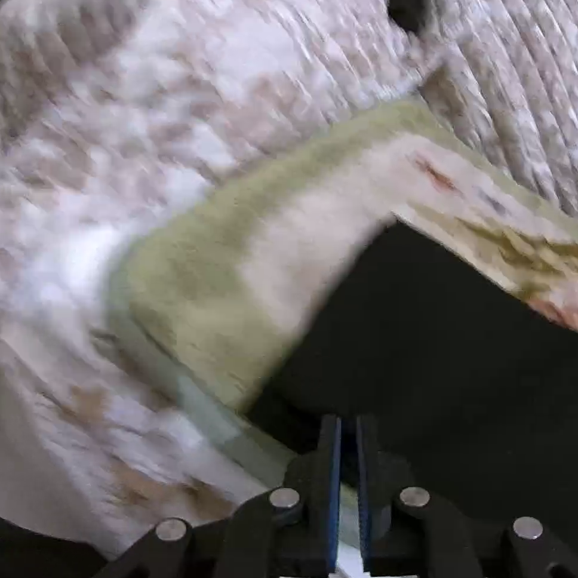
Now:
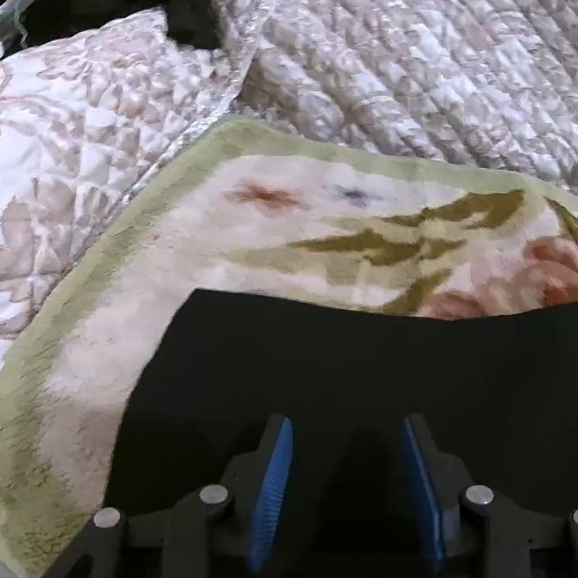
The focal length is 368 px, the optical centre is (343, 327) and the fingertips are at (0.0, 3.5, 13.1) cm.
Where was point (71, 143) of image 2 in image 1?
[312, 58]
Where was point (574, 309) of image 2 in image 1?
out of view
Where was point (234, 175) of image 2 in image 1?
[411, 145]
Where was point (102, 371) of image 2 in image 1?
[315, 238]
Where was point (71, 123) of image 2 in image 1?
[317, 43]
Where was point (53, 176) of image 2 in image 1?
[294, 76]
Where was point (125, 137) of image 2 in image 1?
[343, 74]
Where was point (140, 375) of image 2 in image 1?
[350, 254]
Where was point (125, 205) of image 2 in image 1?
[321, 126]
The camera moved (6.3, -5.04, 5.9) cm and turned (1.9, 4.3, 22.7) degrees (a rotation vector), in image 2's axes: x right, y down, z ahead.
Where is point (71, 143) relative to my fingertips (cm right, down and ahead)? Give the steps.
In image 1: (312, 58)
Lens distortion: too large to triangulate
Depth by eye ≈ 17.3 cm
Right of the camera ≈ -18.3 cm
Down from the camera ≈ -12.4 cm
Offset = (right, down, depth) - fingertips = (-18.3, -12.4, 17.3) - (0.0, 3.5, 13.1) = (-18.3, -15.9, 4.2) cm
Between the fingers? no
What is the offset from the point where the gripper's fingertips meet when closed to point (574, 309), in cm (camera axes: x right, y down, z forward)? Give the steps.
In image 1: out of view, so can't triangulate
Depth by eye ≈ 20.0 cm
Right of the camera ≈ 14.6 cm
Down from the camera ≈ -1.2 cm
Offset = (right, down, depth) - fingertips = (14.6, -1.2, 20.0) - (0.0, 3.5, 13.1) = (14.6, -4.7, 6.9) cm
Between the fingers? no
